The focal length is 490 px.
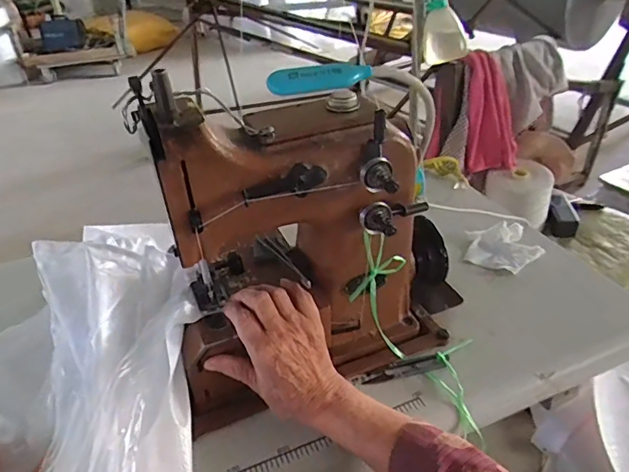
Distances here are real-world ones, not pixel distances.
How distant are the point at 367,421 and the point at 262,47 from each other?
2033 millimetres

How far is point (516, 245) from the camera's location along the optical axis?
2.341 feet

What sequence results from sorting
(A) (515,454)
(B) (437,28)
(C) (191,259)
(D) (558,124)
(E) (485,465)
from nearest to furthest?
(E) (485,465), (C) (191,259), (B) (437,28), (A) (515,454), (D) (558,124)

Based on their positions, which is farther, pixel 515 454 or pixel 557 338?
pixel 515 454

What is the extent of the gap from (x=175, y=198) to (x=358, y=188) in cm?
16.4

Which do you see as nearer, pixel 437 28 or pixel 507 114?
pixel 437 28

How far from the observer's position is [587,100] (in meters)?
2.316

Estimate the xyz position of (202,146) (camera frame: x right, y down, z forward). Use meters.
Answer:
(-0.091, -0.073, 0.395)

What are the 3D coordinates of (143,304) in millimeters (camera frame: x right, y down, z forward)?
(-186, 75, 530)

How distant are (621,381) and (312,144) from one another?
0.598 m

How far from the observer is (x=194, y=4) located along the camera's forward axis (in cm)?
243.9

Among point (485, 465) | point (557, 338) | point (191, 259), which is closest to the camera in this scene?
point (485, 465)

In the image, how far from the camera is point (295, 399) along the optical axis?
0.456 meters

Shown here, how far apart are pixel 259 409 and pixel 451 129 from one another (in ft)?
3.117

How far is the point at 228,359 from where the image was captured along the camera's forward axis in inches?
18.56

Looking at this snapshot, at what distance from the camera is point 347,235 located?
1.639ft

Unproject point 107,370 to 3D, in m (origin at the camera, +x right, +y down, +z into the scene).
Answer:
(-0.196, 0.128, 0.461)

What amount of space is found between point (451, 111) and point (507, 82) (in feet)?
0.601

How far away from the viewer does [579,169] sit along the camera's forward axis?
7.643 feet

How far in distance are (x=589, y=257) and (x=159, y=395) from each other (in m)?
1.062

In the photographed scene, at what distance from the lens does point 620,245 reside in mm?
1158

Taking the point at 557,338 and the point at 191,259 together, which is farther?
the point at 557,338

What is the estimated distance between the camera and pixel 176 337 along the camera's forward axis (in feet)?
1.562
